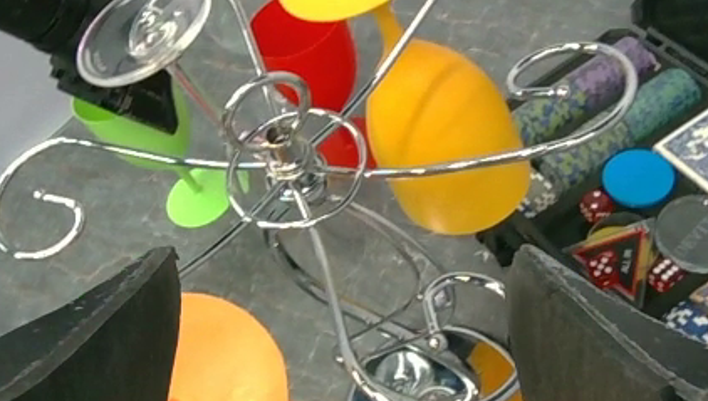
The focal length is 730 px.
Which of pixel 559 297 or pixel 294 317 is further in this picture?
pixel 294 317

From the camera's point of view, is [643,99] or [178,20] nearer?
[178,20]

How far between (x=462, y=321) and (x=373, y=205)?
143 millimetres

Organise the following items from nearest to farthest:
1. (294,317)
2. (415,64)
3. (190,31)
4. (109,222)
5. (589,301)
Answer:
(589,301), (190,31), (415,64), (294,317), (109,222)

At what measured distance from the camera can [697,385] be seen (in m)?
0.079

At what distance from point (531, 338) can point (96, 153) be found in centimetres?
75.3

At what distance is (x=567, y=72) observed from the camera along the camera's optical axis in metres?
0.621

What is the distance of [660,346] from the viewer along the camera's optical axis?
92 millimetres

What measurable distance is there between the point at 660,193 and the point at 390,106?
26.4cm

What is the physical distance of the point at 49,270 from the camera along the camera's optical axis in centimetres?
72.5

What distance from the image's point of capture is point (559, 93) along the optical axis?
57.9cm

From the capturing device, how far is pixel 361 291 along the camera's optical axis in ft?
2.015

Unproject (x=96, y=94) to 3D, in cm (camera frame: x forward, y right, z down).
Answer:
(52.4, -18.8, -7.7)

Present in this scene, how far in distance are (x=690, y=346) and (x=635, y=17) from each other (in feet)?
1.952

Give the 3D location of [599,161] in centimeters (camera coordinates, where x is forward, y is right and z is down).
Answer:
(55.2, 18.7, -3.0)

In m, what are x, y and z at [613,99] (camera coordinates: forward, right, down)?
(0.587, 0.211, -0.082)

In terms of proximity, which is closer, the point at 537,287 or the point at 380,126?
the point at 537,287

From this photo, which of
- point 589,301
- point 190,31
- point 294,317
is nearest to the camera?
point 589,301

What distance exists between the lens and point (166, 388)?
13.6 cm

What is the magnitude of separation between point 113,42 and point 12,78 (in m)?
0.612

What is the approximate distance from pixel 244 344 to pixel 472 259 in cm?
39.4

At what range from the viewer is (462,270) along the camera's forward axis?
59.6 cm

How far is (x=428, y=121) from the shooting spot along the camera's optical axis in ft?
1.170
